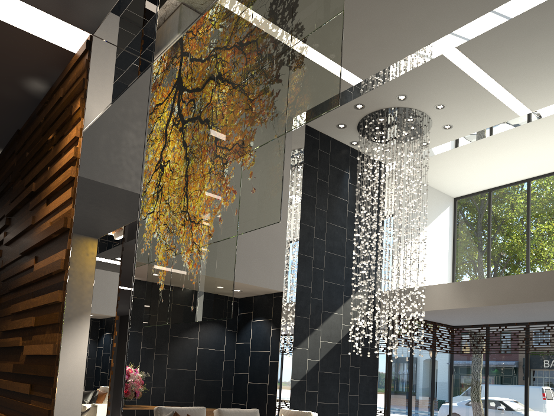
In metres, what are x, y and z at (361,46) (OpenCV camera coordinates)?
(1.17, -2.17, 7.78)

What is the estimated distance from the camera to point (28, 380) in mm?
2371

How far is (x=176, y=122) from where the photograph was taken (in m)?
4.66

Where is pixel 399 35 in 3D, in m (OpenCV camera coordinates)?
(1.63, -2.23, 7.53)

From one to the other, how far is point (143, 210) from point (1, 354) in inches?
83.7

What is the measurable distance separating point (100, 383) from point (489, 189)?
11.5m

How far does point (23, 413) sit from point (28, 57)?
1779mm

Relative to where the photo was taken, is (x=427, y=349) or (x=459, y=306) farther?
(x=427, y=349)

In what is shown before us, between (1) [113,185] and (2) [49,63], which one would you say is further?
(2) [49,63]

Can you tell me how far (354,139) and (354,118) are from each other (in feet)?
2.51

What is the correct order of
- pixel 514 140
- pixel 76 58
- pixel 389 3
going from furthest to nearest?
pixel 514 140
pixel 389 3
pixel 76 58

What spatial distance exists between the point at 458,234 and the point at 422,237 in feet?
4.33

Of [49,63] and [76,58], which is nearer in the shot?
[76,58]

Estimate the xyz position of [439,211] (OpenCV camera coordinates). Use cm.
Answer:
(381, 11, 1228)

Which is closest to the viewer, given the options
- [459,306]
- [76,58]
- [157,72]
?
[76,58]

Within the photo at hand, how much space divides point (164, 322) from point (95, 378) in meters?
1.85

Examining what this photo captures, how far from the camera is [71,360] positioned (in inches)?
84.1

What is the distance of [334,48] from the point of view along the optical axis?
318cm

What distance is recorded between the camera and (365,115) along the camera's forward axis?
9480mm

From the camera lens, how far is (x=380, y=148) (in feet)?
32.3

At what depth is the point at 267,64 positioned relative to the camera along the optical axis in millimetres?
3715

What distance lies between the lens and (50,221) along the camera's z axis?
2.56 meters

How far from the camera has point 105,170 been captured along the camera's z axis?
2.47m
